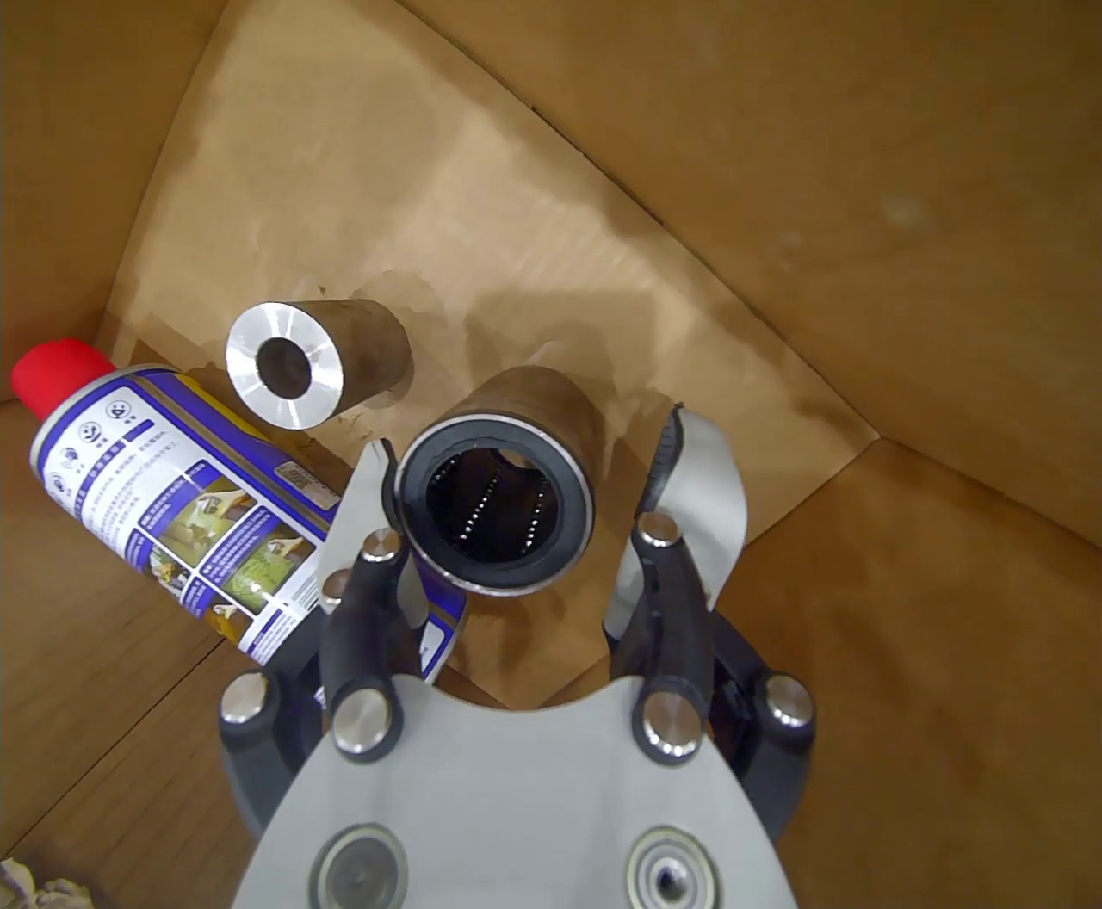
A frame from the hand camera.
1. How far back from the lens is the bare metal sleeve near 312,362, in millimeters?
Roughly 118 mm
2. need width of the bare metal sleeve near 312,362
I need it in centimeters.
Roughly 3.7 cm
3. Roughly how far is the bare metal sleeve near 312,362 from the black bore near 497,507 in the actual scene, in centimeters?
Roughly 6.8 cm
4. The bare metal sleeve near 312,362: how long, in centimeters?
Roughly 6.1 cm
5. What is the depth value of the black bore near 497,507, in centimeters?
Roughly 12.3 cm
